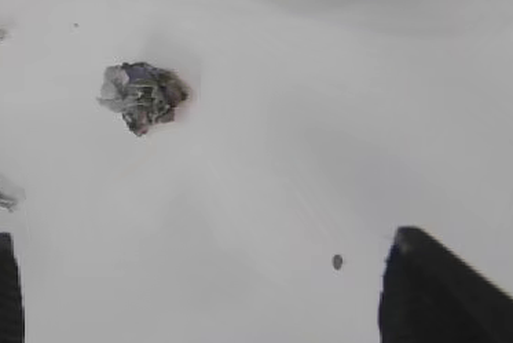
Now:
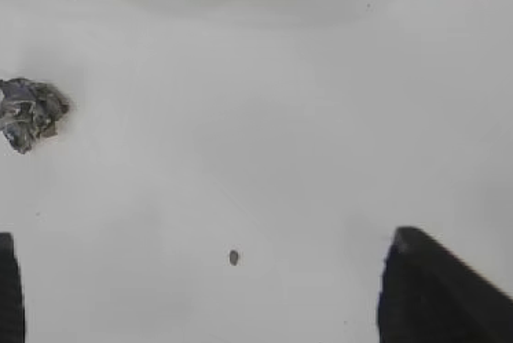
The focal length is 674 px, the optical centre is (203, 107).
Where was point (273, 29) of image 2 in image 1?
[404, 35]
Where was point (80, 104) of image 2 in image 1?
[197, 93]
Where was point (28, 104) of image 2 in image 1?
[150, 88]
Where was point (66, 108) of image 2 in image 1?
[185, 95]
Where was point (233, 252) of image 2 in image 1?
[336, 257]
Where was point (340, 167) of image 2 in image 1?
[462, 184]
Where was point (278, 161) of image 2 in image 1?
[396, 171]
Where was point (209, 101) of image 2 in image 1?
[329, 102]
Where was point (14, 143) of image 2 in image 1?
[131, 126]
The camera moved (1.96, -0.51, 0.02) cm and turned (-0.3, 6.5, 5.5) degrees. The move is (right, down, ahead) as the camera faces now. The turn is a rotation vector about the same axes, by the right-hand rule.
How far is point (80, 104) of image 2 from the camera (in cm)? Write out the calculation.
Match in image 1: (197, 93)
Lens distortion: small
Corrected for the turn = (197, 93) rotated by (0.3, -6.5, -5.5) degrees = (119, 94)
Shift in x = 119 - 80 = 39 px
Pixels from centre = 119 - 203 = -84 px
Depth = (focal length * move right - pixels from centre * move ahead) / shift = (674 * 1.96 - (-84) * 0.02) / 39 = (1321.04 - (-1.68)) / 39 = 1322.72 / 39 = 33.9 cm
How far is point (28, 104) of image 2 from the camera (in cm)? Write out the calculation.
Match in image 1: (150, 88)
Lens distortion: small
Corrected for the turn = (150, 88) rotated by (0.3, -6.5, -5.5) degrees = (70, 93)
Shift in x = 70 - 28 = 42 px
Pixels from centre = 70 - 203 = -133 px
Depth = (focal length * move right - pixels from centre * move ahead) / shift = (674 * 1.96 - (-133) * 0.02) / 42 = (1321.04 - (-2.66)) / 42 = 1323.7 / 42 = 31.5 cm
